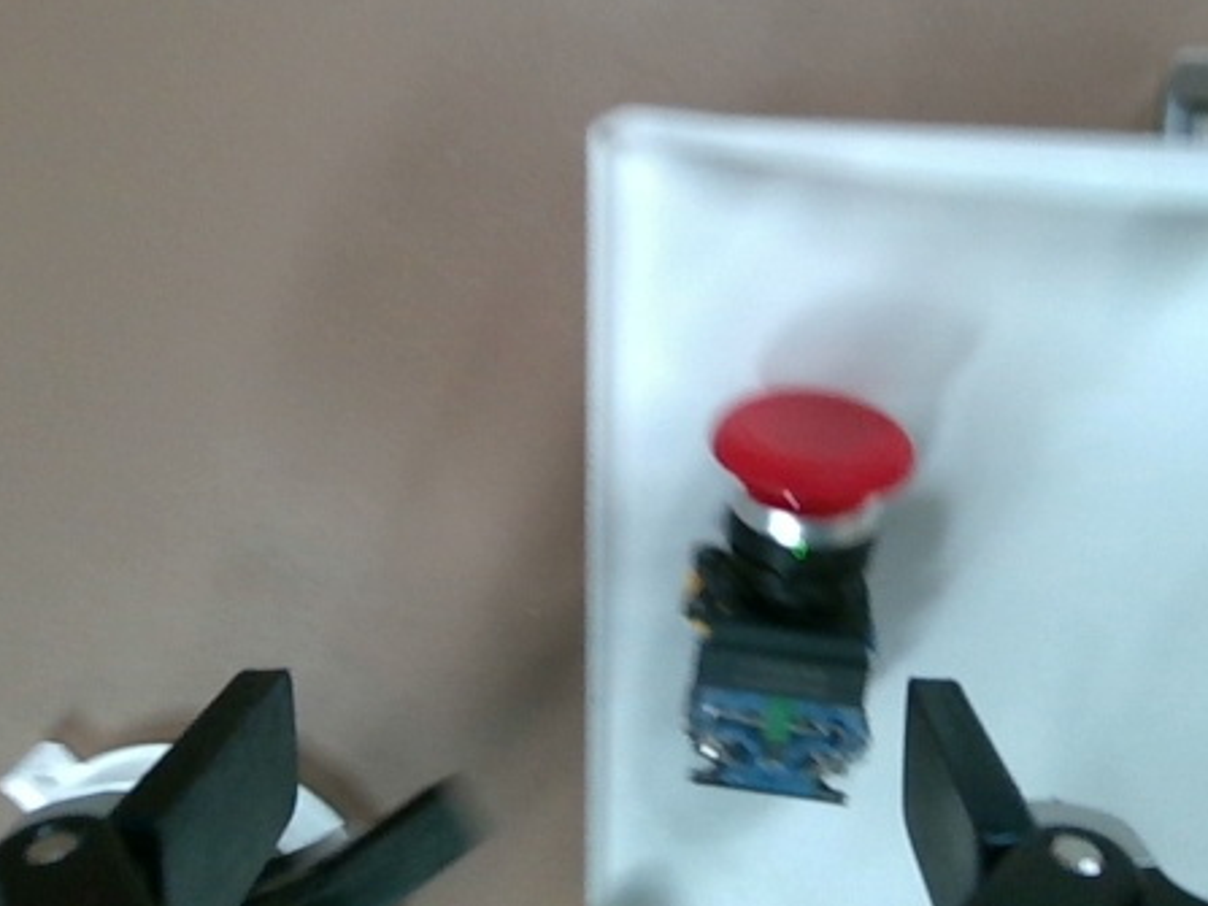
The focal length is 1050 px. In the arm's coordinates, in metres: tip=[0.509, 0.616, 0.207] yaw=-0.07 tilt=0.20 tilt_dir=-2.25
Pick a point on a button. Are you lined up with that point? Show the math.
Button: at (798, 577)
Going straight down, the gripper lands at: (660, 511)
Error right in the picture ≈ 0.030 m
Error up in the picture ≈ -0.004 m
Picture right, in the arm's axes = (cos(yaw), sin(yaw)) = (cos(-0.07), sin(-0.07)) = (0.998, -0.070)
Picture up, in the arm's axes = (-sin(yaw), cos(yaw)) = (0.070, 0.998)
Move = error right · picture right + error up · picture up = 0.030 · (0.998, -0.070) + (-0.004) · (0.070, 0.998) = (0.030, -0.006) m
New position = tip + move = (0.509, 0.616) + (0.030, -0.006) = (0.539, 0.610) m
Distance to move = √(0.030² + (-0.006)²) = 0.031 m
Lined up (within 0.02 m)? 0.031 ≥ 0.02, so no
